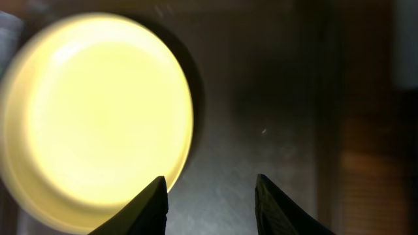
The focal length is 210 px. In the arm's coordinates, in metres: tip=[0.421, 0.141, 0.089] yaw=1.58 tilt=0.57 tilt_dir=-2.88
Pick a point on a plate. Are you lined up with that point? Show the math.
Plate: pixel (98, 117)
Where the gripper would land: (223, 169)
Gap right in the picture: about -0.123 m
Gap up in the picture: about 0.046 m
Picture right, in the arm's axes = (cos(yaw), sin(yaw)) = (cos(1.58), sin(1.58)) = (-0.009, 1.000)
Picture up, in the arm's axes = (-sin(yaw), cos(yaw)) = (-1.000, -0.009)
Move = gap right * picture right + gap up * picture up = -0.123 * (-0.009, 1.000) + 0.046 * (-1.000, -0.009) = (-0.045, -0.123) m
Goal = tip + move = (0.421, 0.141) + (-0.045, -0.123) = (0.376, 0.018) m
Length of the move = sqrt((-0.045)^2 + (-0.123)^2) = 0.131 m
Lined up (within 0.02 m)? 0.131 >= 0.02, so no
